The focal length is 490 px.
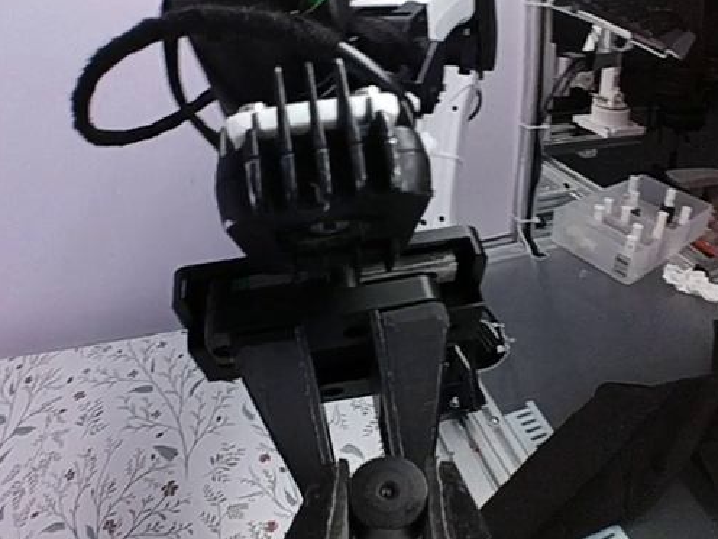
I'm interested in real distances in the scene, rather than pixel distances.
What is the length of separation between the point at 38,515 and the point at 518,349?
1.915 feet

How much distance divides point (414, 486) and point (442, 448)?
1.373ft

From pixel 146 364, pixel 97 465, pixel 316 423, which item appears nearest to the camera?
pixel 316 423

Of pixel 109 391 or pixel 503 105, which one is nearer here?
pixel 109 391

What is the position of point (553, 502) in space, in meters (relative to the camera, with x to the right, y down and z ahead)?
(0.152, 0.188, 0.344)

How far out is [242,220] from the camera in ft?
0.239

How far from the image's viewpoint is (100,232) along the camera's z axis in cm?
61.5

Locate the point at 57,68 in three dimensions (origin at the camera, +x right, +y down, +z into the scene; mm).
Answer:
(-374, -236, 493)

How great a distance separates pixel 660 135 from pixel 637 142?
1.841 metres

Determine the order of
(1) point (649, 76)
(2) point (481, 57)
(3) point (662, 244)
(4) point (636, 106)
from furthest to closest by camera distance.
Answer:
(1) point (649, 76) → (4) point (636, 106) → (3) point (662, 244) → (2) point (481, 57)

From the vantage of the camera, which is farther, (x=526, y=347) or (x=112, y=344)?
(x=112, y=344)

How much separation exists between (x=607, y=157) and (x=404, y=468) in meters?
1.311

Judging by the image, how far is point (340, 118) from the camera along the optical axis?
0.074m

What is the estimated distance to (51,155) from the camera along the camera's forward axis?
54.4 centimetres

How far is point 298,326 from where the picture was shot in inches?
5.38

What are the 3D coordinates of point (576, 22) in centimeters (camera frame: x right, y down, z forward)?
(31.5, -35.6, 60.5)

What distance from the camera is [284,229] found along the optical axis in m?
0.081

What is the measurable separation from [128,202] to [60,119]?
14.4cm

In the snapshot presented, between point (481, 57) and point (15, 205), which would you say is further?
point (15, 205)

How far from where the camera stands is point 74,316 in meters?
0.667

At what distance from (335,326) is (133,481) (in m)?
0.434

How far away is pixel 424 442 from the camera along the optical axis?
130 mm

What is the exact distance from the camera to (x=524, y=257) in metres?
0.747
